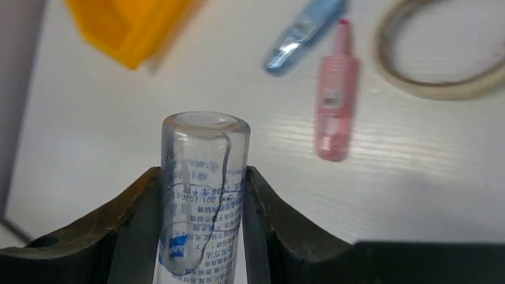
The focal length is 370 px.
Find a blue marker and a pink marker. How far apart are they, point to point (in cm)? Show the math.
Blue marker: pixel (326, 7), depth ≈ 29.9 cm
Pink marker: pixel (339, 68), depth ≈ 28.6 cm
Offset across the image ≈ 5.2 cm
Depth offset = 29.9 - 28.6 = 1.3 cm
Straight-line distance = √(offset across the image² + depth offset²) = √(5.2² + 1.3²) = 5.4 cm
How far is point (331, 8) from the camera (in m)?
0.297
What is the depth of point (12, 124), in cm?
69.7
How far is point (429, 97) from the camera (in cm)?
25.1
